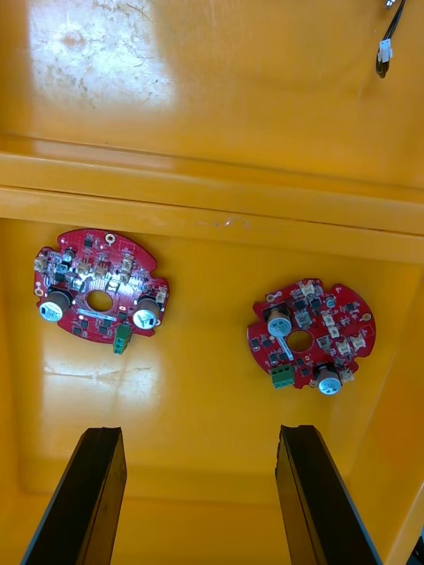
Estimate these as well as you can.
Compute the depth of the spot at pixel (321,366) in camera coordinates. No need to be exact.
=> about 10 in
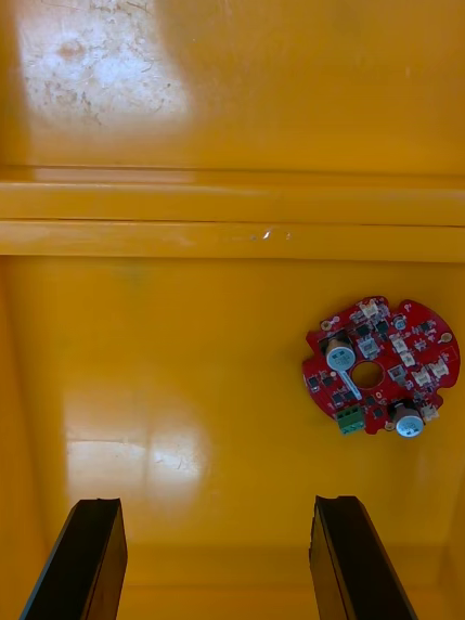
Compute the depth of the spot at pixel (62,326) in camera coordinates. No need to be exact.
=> about 10 in
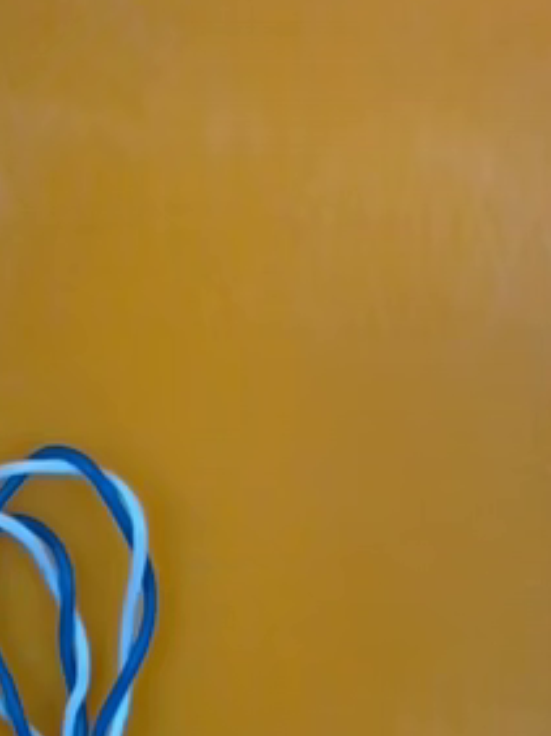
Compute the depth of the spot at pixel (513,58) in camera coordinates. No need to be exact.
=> about 4 in
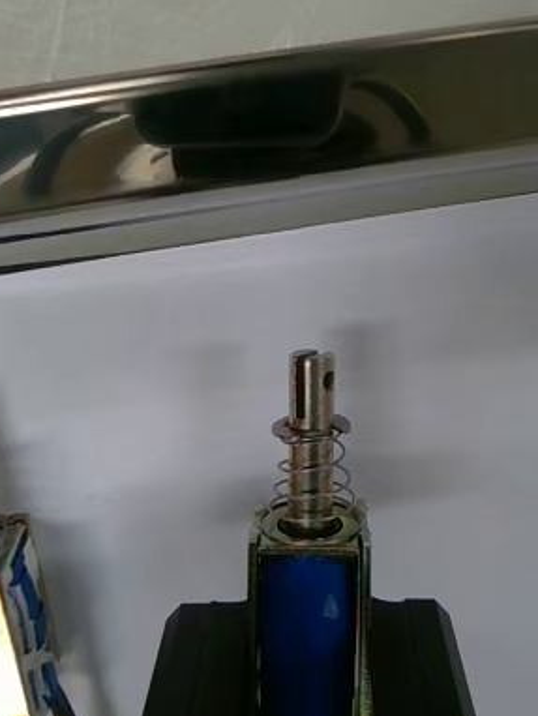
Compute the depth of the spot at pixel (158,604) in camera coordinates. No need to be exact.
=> about 5 in
